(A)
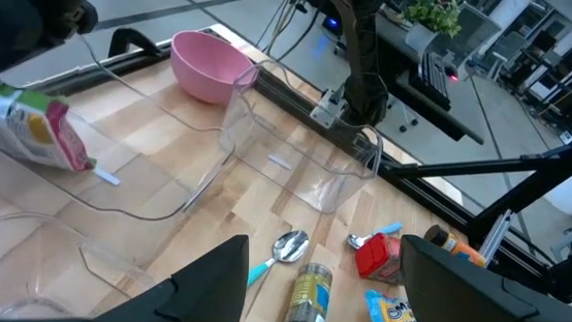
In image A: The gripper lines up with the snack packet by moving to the left.
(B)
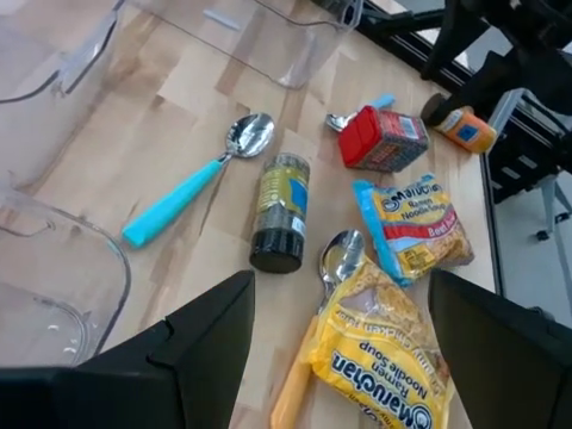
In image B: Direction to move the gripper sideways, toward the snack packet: right.
